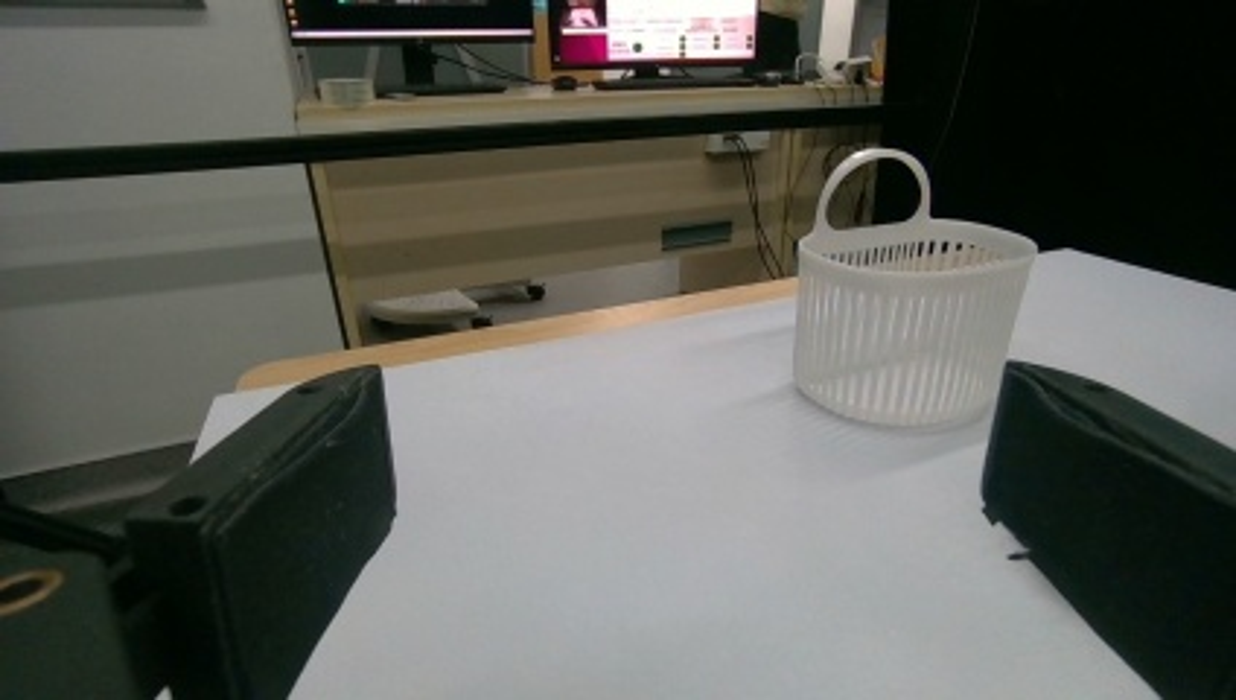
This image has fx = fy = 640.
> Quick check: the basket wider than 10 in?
no
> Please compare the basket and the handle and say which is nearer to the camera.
the basket
